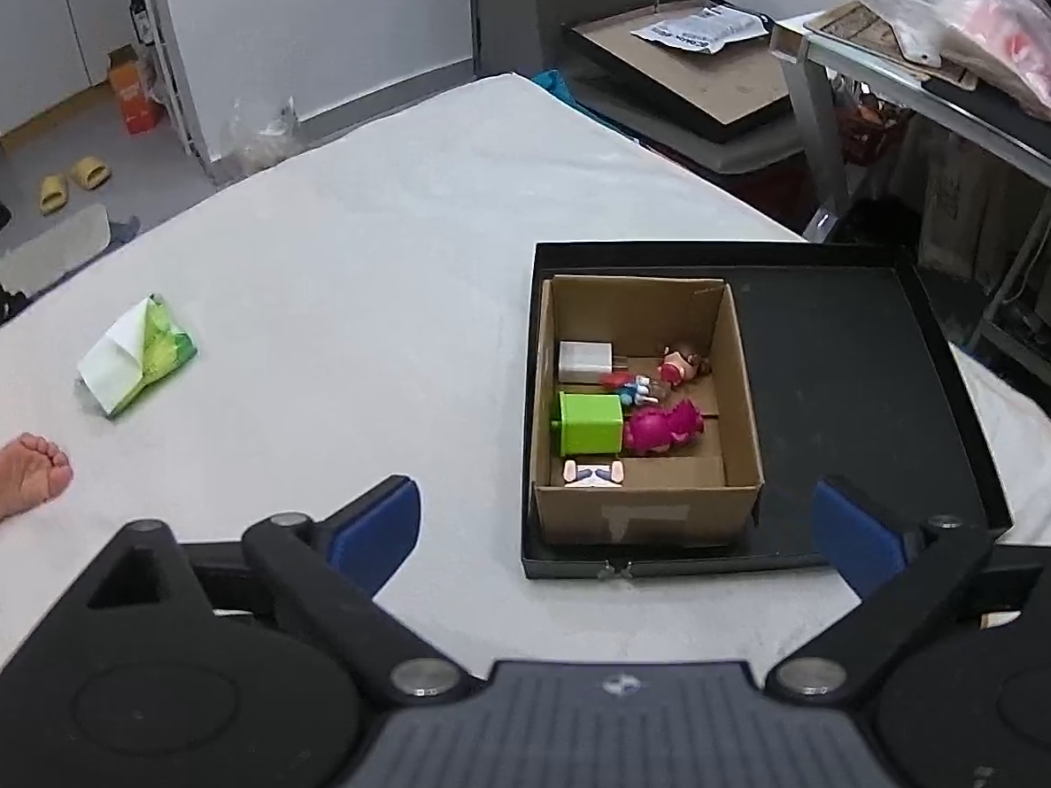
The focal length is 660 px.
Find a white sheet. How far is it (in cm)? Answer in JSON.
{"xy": [348, 293], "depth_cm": 65.0}
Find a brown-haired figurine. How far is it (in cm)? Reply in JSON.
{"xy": [682, 361], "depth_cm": 55.9}
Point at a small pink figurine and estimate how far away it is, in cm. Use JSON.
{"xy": [658, 429], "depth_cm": 50.9}
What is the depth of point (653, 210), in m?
0.763
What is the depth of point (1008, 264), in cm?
88.1
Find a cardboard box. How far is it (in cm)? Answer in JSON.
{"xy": [692, 497], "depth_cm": 41.0}
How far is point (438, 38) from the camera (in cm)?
182.7
